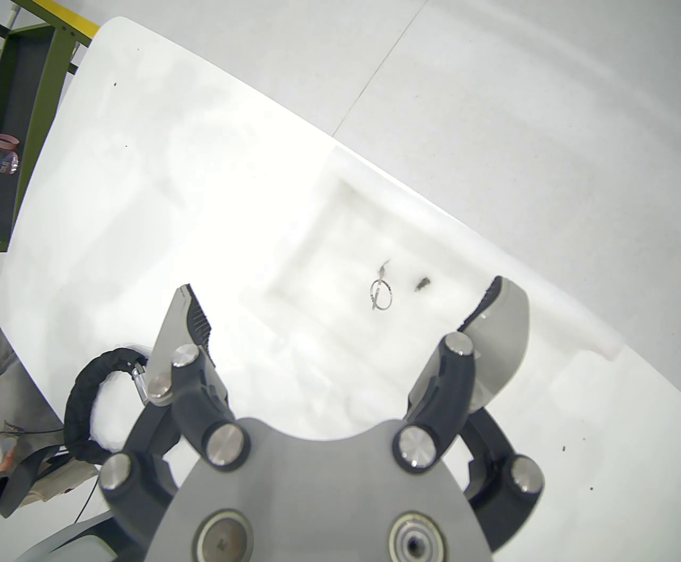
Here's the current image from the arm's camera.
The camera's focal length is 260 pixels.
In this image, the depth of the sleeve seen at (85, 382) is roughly 13.1 in.
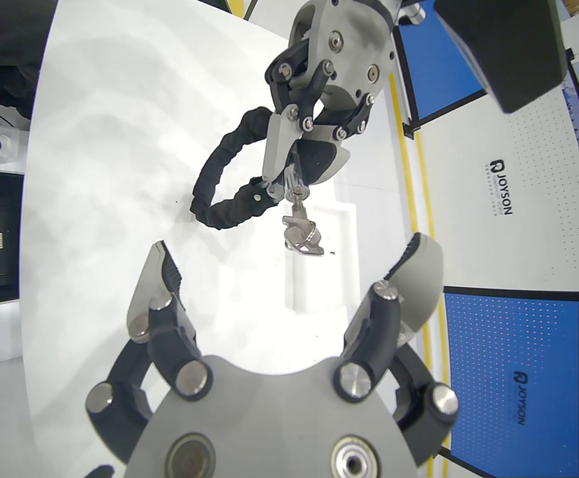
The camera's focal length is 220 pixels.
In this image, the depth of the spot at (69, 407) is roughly 10.4 in.
